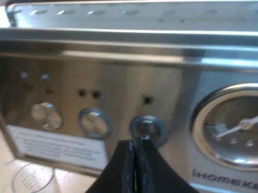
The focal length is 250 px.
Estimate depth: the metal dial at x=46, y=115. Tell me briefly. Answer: 6 inches or so.
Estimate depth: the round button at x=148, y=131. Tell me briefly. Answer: 5 inches or so.
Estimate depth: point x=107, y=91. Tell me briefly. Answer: 5 inches or so.
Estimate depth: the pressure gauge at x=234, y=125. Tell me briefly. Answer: 4 inches or so.
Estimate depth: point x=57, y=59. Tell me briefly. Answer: 5 inches or so.
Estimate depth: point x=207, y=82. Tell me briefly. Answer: 4 inches or so.
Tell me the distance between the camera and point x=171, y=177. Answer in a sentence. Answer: It's about 3 inches away.
